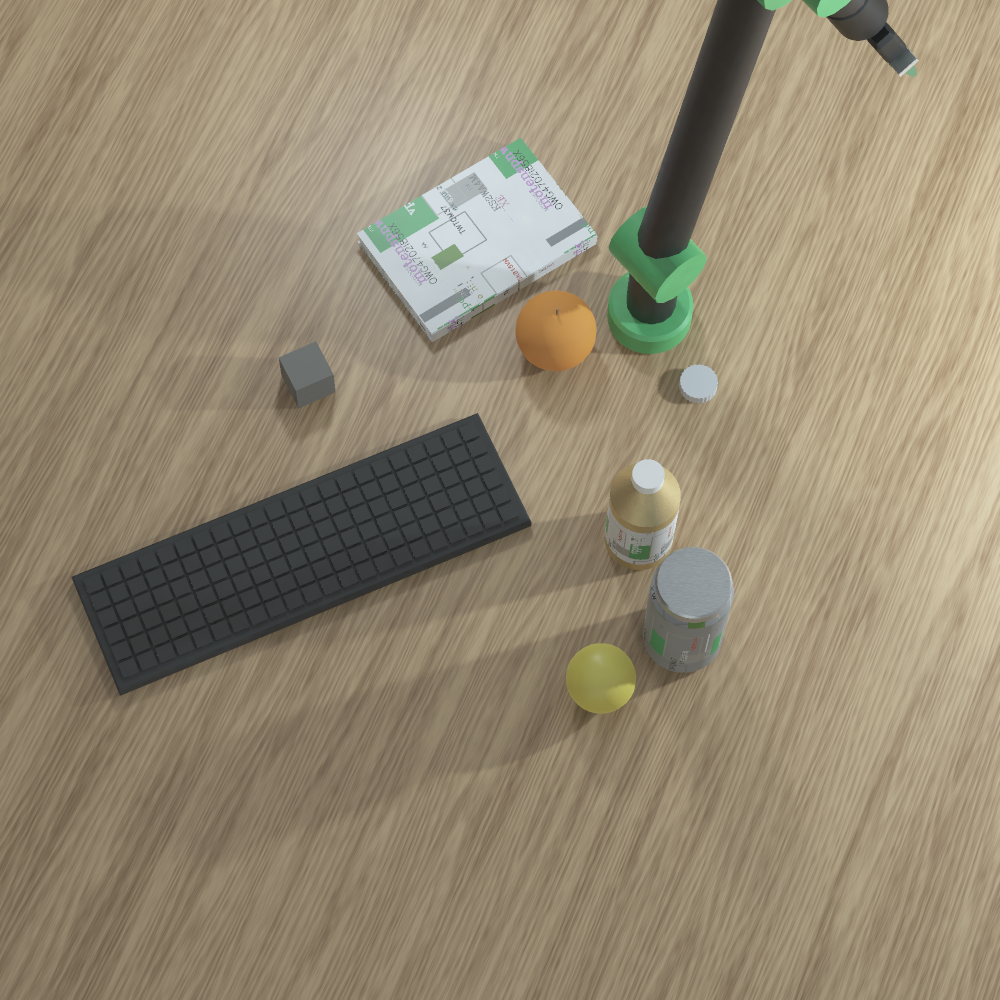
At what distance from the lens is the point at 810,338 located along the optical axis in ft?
8.520

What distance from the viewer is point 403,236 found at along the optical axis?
8.592 feet

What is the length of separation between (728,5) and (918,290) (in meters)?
0.570

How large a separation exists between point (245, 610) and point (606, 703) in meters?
0.364

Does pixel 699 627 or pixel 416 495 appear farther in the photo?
pixel 416 495

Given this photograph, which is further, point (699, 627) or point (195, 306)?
point (195, 306)

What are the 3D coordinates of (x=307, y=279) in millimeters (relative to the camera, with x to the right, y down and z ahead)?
(-199, -227, 2619)

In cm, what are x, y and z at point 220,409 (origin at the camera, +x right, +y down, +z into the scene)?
(-28.2, -9.1, 256.0)

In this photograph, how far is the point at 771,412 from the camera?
8.411 feet

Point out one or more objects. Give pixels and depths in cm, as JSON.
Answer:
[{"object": "ball", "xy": [601, 678], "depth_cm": 238.2}, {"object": "jar", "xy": [687, 609], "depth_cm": 232.1}]

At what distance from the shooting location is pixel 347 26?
2.740 meters

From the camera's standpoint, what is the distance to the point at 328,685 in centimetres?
244.6

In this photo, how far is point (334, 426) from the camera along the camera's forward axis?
8.379 feet

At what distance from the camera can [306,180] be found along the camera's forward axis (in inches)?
104.93

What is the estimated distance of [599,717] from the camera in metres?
2.436

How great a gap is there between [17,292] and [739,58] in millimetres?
837

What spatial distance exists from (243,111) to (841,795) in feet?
3.147

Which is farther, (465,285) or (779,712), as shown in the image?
(465,285)
